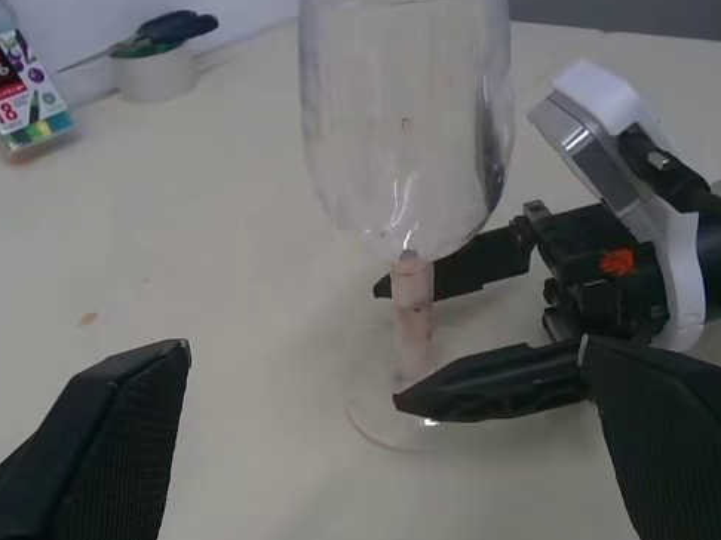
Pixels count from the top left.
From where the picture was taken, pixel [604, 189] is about 0.194 meters away.
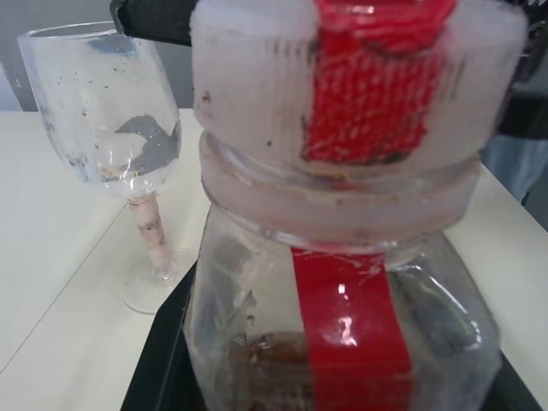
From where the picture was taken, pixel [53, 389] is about 0.225 meters away.
